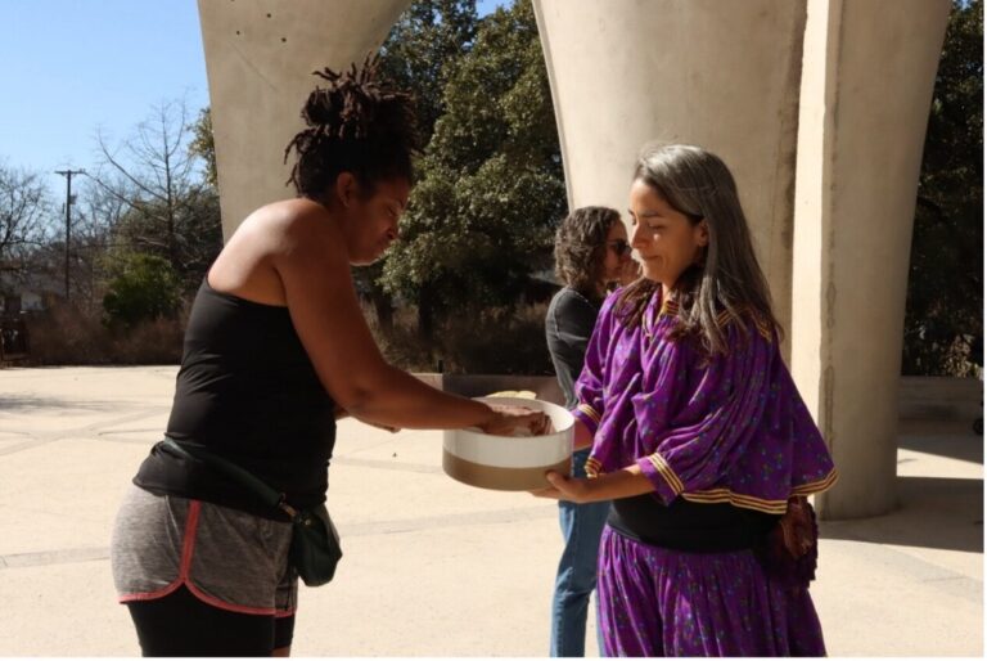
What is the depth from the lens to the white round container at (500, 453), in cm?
214.1
